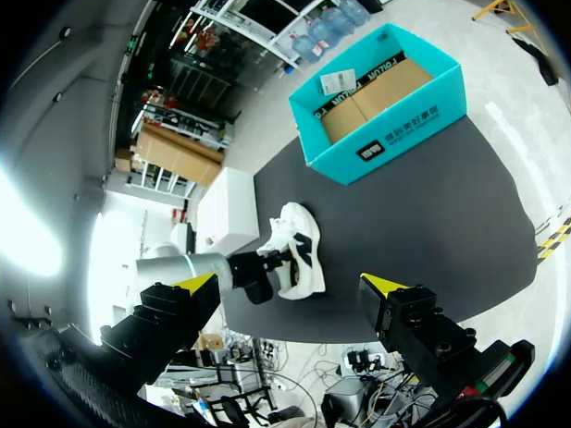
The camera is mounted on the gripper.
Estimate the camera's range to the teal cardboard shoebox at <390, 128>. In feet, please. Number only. 1.1
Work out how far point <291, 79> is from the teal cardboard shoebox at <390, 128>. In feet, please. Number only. 8.8
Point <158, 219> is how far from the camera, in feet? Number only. 14.2
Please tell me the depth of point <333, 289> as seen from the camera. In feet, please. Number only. 1.6
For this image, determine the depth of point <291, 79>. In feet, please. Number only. 7.6
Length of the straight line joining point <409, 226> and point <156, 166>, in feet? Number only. 17.1
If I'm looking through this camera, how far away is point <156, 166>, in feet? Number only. 13.3
